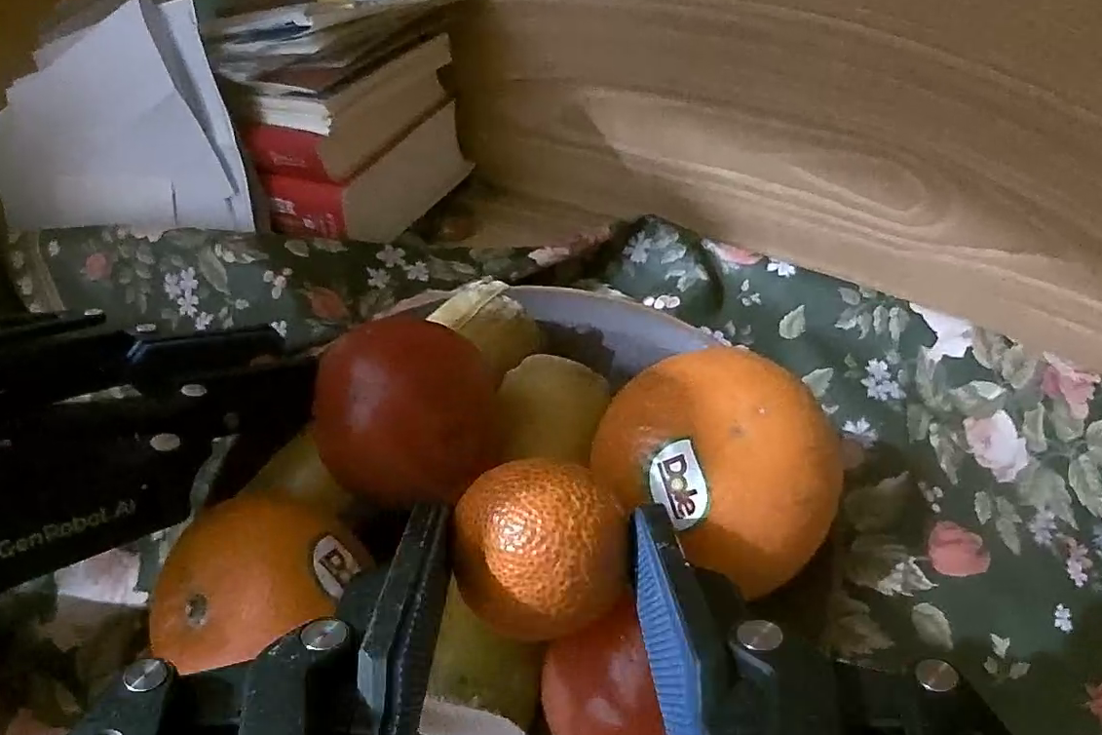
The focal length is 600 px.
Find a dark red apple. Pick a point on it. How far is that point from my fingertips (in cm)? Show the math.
Where the fingertips would meet: pixel (540, 541), depth ~ 12.9 cm
Dark red apple: pixel (406, 408), depth ~ 13.0 cm
Ahead = object depth - fingertip depth = 13.0 - 12.9 = 0.1 cm
Right of the fingertips ~ -3.0 cm
Down from the fingertips ~ -2.9 cm
Straight-line distance = sqrt(ahead**2 + right**2 + down**2) = sqrt(0.1**2 + (-3.0)**2 + (-2.9)**2) = 4.2 cm
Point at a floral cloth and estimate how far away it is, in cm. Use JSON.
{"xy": [991, 472], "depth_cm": 19.0}
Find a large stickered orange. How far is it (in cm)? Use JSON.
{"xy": [733, 462], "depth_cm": 12.7}
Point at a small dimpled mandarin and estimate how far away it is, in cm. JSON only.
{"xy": [540, 547], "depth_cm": 10.4}
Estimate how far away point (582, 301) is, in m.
0.23
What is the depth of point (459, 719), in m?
0.12
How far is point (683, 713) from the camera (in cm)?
6.7
